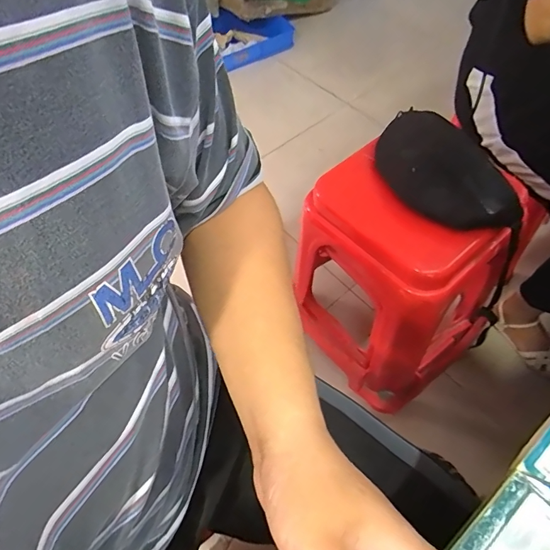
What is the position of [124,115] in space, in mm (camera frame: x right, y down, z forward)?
(-71, -75, 195)

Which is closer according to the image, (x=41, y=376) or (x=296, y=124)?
(x=41, y=376)

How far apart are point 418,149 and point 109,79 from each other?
2.174ft

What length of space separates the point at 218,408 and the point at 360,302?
876 mm

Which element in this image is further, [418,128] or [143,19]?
[418,128]

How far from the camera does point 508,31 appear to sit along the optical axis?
79.3cm

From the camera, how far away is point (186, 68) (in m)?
0.23

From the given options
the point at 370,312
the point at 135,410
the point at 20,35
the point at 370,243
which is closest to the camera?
the point at 20,35

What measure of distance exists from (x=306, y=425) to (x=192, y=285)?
0.17m

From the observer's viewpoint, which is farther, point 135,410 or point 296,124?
point 296,124

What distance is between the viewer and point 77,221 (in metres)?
0.18

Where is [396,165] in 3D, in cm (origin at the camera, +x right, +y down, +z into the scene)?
(22.2, -20.1, 76.3)

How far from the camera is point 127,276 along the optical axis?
0.22 meters

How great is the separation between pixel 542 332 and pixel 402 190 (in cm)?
73.1

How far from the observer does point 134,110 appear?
200 millimetres

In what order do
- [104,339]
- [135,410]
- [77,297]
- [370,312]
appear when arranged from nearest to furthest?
1. [77,297]
2. [104,339]
3. [135,410]
4. [370,312]

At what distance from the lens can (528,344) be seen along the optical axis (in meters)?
1.18

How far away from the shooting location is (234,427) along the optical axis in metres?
0.42

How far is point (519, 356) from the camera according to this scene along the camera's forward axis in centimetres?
117.1

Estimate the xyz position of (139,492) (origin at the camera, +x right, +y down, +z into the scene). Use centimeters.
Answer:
(-9.7, 15.6, 29.8)

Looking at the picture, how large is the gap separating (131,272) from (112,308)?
0.02m

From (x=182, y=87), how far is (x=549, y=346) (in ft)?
4.11

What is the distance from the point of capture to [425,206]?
744 millimetres
